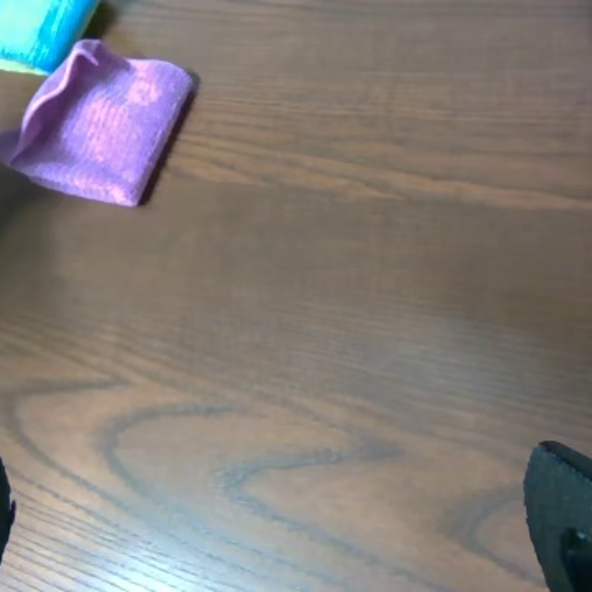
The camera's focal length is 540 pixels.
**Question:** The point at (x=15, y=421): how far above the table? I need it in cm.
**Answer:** 0.0 centimeters

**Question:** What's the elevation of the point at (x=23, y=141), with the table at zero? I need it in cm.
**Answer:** 5.0 centimeters

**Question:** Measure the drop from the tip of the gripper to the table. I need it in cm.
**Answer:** 24.8 centimeters

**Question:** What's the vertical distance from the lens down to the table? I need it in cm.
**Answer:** 34.5 centimeters

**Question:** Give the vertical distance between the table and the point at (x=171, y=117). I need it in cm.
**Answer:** 1.5 centimeters

